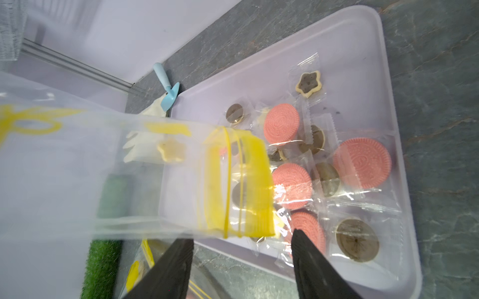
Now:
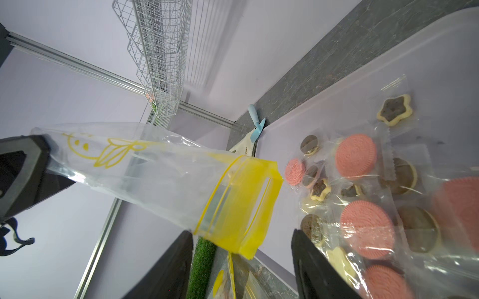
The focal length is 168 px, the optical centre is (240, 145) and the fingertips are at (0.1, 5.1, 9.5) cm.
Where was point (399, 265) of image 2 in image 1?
[314, 208]
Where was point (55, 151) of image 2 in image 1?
out of view
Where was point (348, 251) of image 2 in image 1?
[278, 208]
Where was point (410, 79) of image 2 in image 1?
[320, 58]
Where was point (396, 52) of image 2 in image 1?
[309, 32]
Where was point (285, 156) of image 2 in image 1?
[208, 125]
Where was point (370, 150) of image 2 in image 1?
[294, 118]
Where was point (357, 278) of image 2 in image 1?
[285, 227]
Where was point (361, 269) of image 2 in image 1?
[289, 219]
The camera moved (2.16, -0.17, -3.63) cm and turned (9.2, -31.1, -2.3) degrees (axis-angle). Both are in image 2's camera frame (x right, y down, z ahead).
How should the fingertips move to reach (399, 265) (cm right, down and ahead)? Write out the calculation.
In image 1: (314, 208)
Lens distortion: small
Corrected for the turn = (314, 208) rotated by (-9.2, 31.1, 2.3) degrees = (496, 303)
Shift in x = 496 − 399 = 97 px
Pixels from centre = 496 − 240 = 256 px
Depth = (focal length × move right − pixels from centre × move ahead) ÷ shift = (168 × 2.16 − 256 × (-3.63)) ÷ 97 = (362.88 − (-929.28)) ÷ 97 = 1292.16 ÷ 97 = 13.3 cm
Right of the camera ≈ 12.7 cm
Down from the camera ≈ 8.9 cm
From the fingertips = (right, down, depth) − fingertips = (12.7, 8.9, 13.3) − (0.1, 5.1, 9.5) = (12.6, 3.8, 3.8) cm
Between the fingers? no
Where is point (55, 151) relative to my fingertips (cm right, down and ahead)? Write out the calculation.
In image 1: out of view, so can't triangulate
Depth ≈ 15.1 cm
Right of the camera = (x − centre x) × depth ÷ focal length = (55 − 240) × 15.1 ÷ 168 = -16.6 cm
Down from the camera = (y − centre y) × depth ÷ focal length = (151 − 145) × 15.1 ÷ 168 = 0.5 cm
From the fingertips = (right, down, depth) − fingertips = (-16.6, 0.5, 15.1) − (0.1, 5.1, 9.5) = (-16.7, -4.6, 5.6) cm
Between the fingers? no
